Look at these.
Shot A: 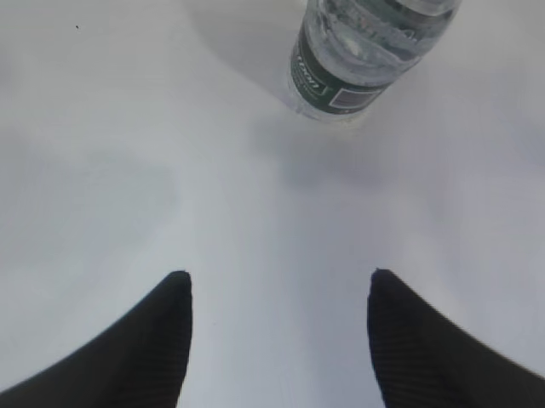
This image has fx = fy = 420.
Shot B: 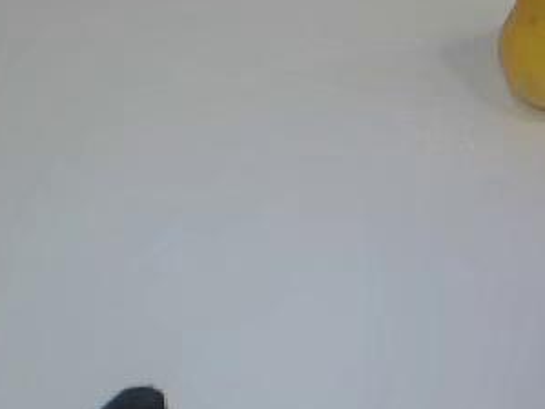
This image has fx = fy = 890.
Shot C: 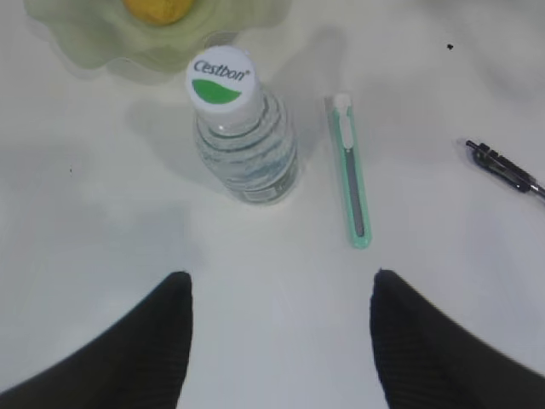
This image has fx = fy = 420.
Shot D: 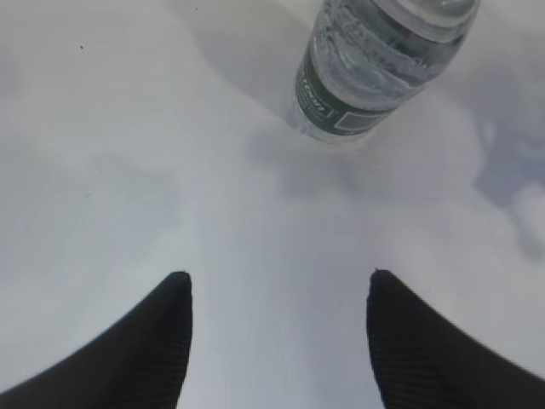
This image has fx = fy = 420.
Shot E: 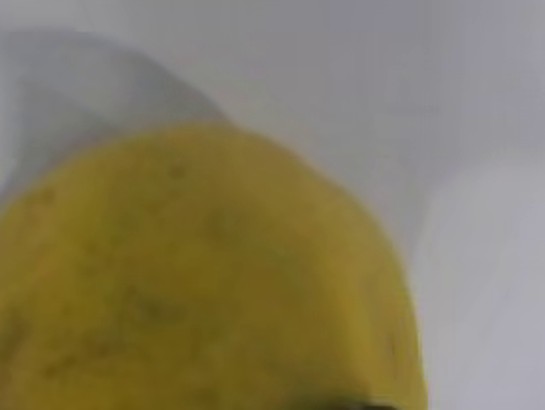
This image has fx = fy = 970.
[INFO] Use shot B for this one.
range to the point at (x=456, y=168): 17 inches
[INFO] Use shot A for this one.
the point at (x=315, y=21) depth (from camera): 7 inches
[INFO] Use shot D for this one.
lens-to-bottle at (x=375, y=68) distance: 6 inches
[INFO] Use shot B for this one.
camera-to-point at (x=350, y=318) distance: 16 inches
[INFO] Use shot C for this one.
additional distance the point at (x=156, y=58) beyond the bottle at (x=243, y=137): 7 inches
